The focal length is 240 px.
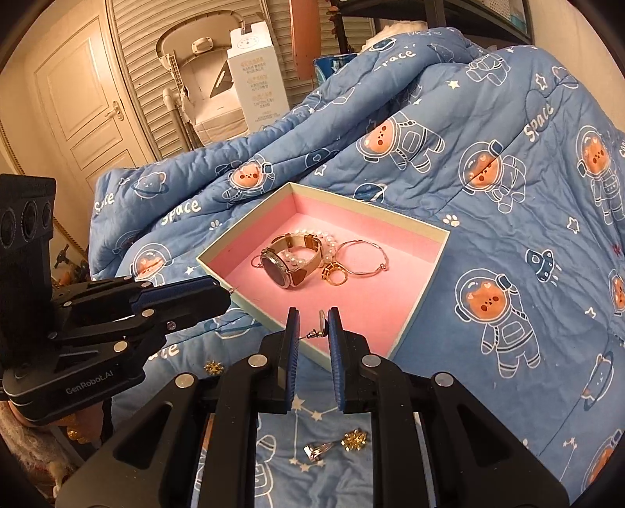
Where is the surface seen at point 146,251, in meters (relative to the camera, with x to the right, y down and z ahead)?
(-0.236, -0.001, 0.286)

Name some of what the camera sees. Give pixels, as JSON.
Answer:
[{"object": "earring", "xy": [318, 328]}]

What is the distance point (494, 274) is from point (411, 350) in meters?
0.128

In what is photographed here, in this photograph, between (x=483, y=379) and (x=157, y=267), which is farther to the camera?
(x=157, y=267)

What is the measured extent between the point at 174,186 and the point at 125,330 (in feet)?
0.974

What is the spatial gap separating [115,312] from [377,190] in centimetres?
32.4

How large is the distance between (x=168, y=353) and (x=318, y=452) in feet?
0.566

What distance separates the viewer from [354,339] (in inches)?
3.73

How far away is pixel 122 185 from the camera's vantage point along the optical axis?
0.287 meters

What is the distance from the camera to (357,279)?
9.24 inches

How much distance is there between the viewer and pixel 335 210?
274 millimetres

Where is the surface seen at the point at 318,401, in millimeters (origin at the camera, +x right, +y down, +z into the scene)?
(5, 116, 160)

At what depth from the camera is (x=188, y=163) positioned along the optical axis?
1.031 feet

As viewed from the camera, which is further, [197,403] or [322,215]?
[322,215]

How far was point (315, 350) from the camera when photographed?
0.144 meters

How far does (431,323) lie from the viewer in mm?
187

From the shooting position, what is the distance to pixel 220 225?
0.323m
